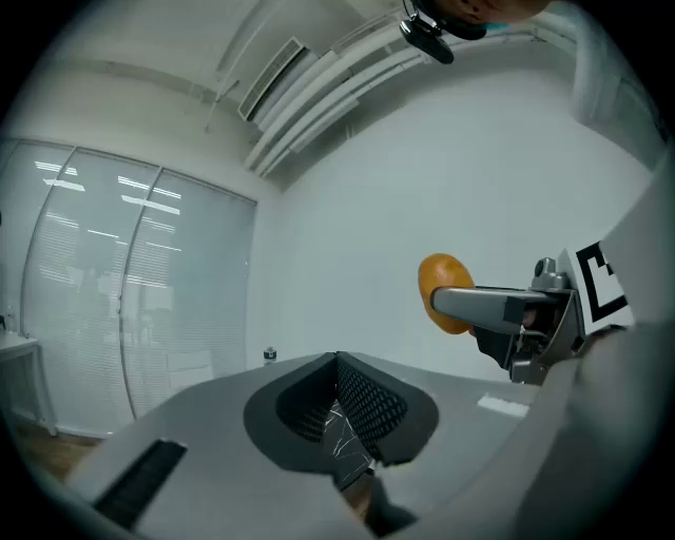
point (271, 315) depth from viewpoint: 5 feet
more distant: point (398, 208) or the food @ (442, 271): point (398, 208)
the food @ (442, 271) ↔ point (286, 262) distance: 5 feet
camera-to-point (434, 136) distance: 2 feet
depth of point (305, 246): 4 feet
